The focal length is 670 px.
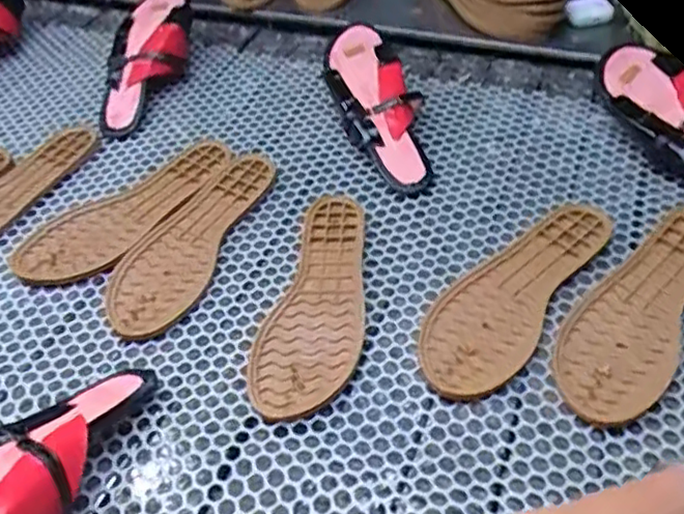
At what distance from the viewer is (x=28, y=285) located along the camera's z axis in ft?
2.037

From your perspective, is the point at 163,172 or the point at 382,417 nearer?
the point at 382,417

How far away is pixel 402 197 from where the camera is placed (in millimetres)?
674

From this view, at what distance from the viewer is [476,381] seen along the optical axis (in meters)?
0.533

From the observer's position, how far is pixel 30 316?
60.7cm

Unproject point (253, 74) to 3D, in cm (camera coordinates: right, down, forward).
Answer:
(-11.4, -23.6, 86.5)

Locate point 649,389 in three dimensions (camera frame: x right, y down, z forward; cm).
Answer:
(23.8, 10.2, 51.9)

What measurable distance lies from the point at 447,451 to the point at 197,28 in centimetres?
63.4

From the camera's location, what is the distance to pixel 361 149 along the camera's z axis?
72.1cm

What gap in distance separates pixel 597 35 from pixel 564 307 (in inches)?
16.01

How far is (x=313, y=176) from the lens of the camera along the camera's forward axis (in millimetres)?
716

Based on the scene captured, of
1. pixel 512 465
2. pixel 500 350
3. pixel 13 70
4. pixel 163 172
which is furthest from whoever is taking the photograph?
pixel 13 70

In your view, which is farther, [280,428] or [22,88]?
[22,88]

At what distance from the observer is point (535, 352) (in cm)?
55.1

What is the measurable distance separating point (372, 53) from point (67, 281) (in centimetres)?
40.1

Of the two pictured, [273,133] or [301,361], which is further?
[273,133]

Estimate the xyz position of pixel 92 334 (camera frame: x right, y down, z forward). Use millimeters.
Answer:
(-219, 68, 590)

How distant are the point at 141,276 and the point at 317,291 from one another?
0.170m

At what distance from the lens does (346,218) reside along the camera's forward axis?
2.164ft

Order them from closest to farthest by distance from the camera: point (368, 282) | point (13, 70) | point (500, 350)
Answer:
point (500, 350) < point (368, 282) < point (13, 70)

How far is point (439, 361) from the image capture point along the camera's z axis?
1.782 feet

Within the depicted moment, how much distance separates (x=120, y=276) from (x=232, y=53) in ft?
1.264

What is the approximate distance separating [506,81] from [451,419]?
0.446 meters
